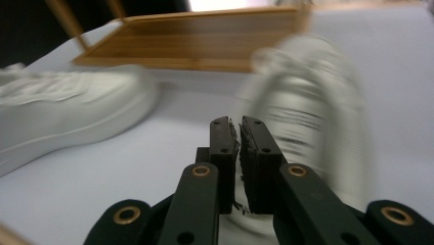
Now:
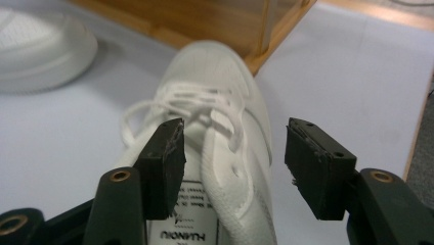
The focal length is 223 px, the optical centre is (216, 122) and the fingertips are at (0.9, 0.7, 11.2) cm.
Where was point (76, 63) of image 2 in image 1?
[146, 102]
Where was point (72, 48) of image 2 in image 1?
[145, 87]
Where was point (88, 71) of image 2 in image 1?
[156, 108]
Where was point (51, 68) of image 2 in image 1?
[131, 108]
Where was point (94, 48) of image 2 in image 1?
[155, 89]
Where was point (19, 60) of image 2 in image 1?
[107, 106]
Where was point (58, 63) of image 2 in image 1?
[137, 102]
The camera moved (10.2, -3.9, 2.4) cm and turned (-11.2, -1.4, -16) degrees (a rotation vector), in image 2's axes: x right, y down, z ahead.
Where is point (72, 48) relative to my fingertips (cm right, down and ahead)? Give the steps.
Same point in image 1: (145, 87)
Lens distortion: small
With the camera's turn undone = (145, 87) rotated by (11.2, 1.4, 16) degrees = (166, 22)
Disparity in x = 166 - 72 = 94 px
Pixels from centre = 166 - 216 = -50 px
Depth = (focal length * move right - pixels from centre * move ahead) / disparity = (223 * 10.2 - (-50) * 2.4) / 94 = (2274.6 - (-120)) / 94 = 2394.6 / 94 = 25.5 cm
Right of the camera ~ -16.7 cm
Down from the camera ~ -8.5 cm
From the fingertips = (right, down, depth) - fingertips = (-16.7, -8.5, 25.5) - (0.9, 0.7, 11.2) = (-17.6, -9.2, 14.3) cm
If I closed now, would that point be between the fingertips? no
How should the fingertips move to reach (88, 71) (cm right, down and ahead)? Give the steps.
Same point in image 1: (156, 108)
Lens distortion: small
With the camera's turn undone = (156, 108) rotated by (11.2, 1.4, 16) degrees = (172, 48)
Disparity in x = 172 - 88 = 84 px
Pixels from centre = 172 - 216 = -44 px
Depth = (focal length * move right - pixels from centre * move ahead) / disparity = (223 * 10.2 - (-44) * 2.4) / 84 = (2274.6 - (-105.6)) / 84 = 2380.2 / 84 = 28.3 cm
Right of the camera ~ -16.4 cm
Down from the camera ~ -6.4 cm
From the fingertips = (right, down, depth) - fingertips = (-16.4, -6.4, 28.3) - (0.9, 0.7, 11.2) = (-17.3, -7.1, 17.1) cm
If I closed now, would that point be between the fingertips? no
